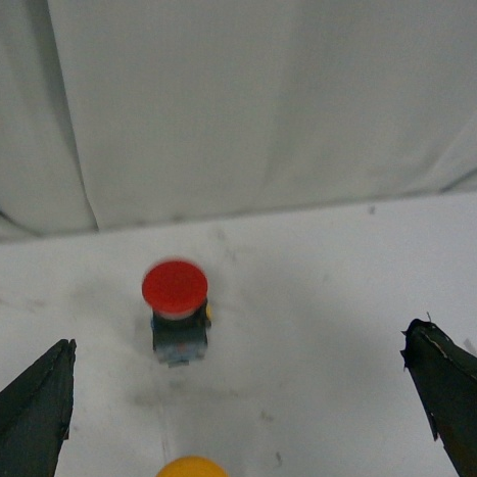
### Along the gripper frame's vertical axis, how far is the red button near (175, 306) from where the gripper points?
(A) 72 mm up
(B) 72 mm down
B

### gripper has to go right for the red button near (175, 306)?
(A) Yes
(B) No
B

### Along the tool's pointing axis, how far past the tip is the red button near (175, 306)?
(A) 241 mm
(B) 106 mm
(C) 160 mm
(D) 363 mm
B

